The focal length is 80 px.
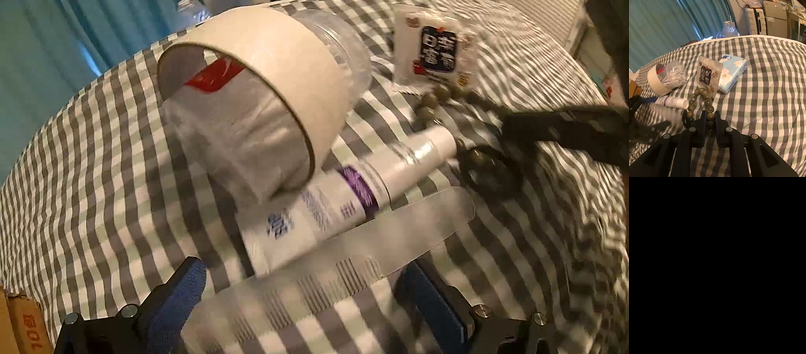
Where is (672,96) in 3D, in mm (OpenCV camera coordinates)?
(-109, 18, 181)

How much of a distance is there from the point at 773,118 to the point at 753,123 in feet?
0.105

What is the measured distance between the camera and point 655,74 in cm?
14.0

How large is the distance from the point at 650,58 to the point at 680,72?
99.1cm

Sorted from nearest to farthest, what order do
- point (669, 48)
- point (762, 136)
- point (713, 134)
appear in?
point (762, 136) → point (713, 134) → point (669, 48)

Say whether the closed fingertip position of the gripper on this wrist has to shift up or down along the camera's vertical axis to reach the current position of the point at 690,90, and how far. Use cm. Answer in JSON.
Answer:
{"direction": "up", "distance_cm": 3.7}

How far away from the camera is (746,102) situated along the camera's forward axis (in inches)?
4.85

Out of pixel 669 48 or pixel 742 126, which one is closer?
pixel 742 126

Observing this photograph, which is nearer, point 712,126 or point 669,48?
point 712,126

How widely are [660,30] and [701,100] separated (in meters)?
1.326

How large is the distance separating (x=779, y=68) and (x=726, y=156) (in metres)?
0.168

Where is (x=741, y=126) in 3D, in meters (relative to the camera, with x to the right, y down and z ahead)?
(0.034, 0.053, 0.107)

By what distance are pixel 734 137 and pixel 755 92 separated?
0.280ft

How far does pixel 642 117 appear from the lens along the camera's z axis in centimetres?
18.4

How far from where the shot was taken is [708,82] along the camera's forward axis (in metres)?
0.140

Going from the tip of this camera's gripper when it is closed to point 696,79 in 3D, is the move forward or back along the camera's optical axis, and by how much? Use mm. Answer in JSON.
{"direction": "forward", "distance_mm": 50}

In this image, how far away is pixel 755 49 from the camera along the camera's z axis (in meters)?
0.152

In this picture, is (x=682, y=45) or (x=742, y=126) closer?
(x=742, y=126)

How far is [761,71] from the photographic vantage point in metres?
0.135

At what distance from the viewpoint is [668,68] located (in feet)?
0.519

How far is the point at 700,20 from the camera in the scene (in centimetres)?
136.8

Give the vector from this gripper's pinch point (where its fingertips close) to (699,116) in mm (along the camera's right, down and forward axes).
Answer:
(-20, 6, 6)

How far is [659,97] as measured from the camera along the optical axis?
192 millimetres

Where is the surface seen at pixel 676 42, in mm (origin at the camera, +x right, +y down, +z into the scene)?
(-659, -767, 1114)

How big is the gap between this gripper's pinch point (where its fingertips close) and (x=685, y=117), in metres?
0.050

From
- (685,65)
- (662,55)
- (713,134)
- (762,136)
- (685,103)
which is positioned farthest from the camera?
(662,55)

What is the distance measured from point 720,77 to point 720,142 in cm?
10.1
